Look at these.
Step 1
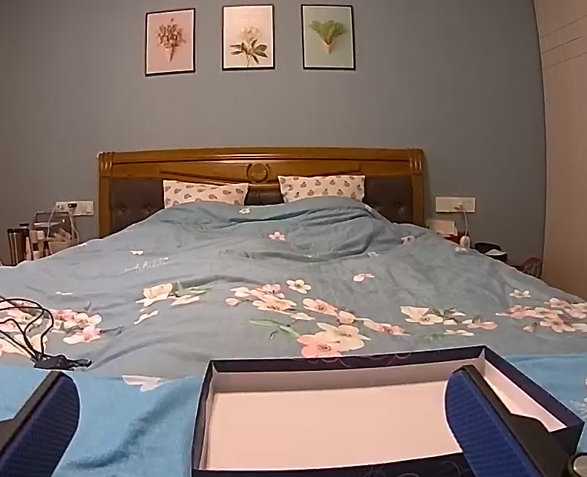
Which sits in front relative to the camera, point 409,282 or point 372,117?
point 409,282
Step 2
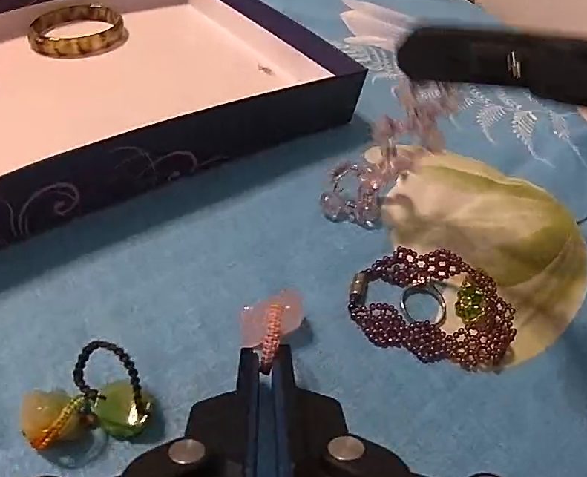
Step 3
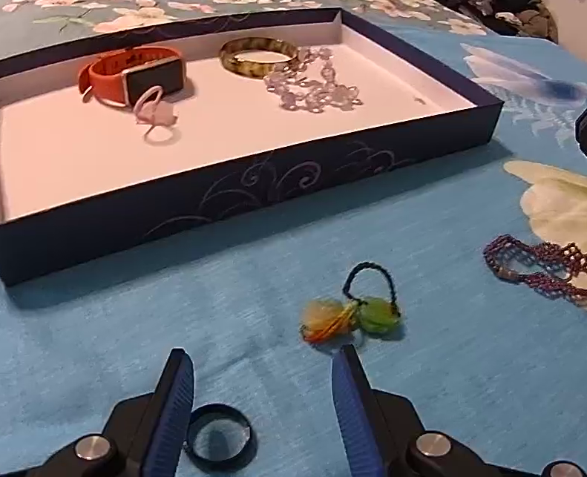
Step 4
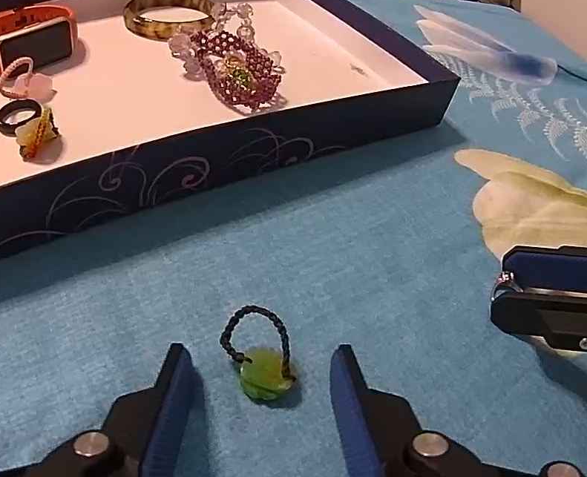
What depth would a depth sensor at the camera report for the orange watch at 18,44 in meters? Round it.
0.2 m
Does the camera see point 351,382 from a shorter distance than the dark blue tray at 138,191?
yes
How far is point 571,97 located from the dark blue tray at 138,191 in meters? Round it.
0.4 m
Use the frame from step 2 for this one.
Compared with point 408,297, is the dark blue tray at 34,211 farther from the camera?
no
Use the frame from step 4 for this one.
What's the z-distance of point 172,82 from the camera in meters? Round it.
0.2 m
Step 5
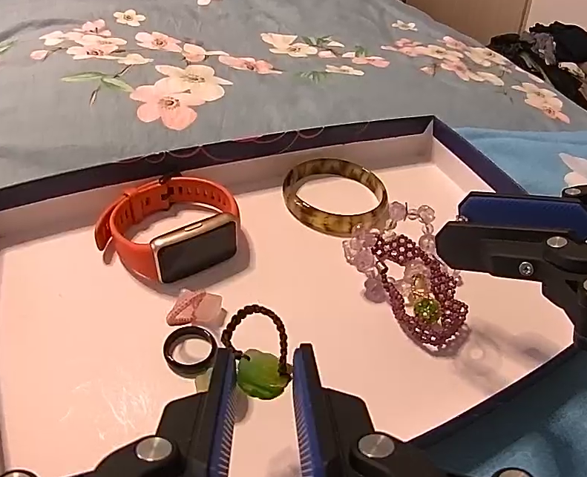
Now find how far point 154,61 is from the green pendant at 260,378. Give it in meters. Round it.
0.5 m
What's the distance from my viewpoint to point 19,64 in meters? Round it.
0.5 m
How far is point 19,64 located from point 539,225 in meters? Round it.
0.6 m
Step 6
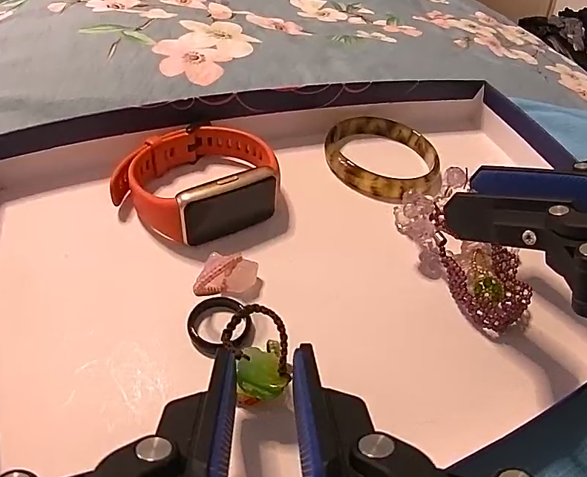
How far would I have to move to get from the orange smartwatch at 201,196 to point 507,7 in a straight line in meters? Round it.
2.3 m
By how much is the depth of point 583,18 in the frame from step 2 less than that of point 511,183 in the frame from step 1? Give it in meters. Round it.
1.4 m
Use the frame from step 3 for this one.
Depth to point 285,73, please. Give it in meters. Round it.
0.3 m
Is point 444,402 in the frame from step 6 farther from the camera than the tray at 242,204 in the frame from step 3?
no
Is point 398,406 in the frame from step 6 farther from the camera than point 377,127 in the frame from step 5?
no
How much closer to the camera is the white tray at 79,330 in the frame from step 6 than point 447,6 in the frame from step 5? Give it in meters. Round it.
2.0 m
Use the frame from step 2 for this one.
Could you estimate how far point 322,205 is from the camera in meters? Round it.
0.2 m
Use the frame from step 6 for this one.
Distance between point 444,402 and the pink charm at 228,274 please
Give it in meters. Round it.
0.1 m
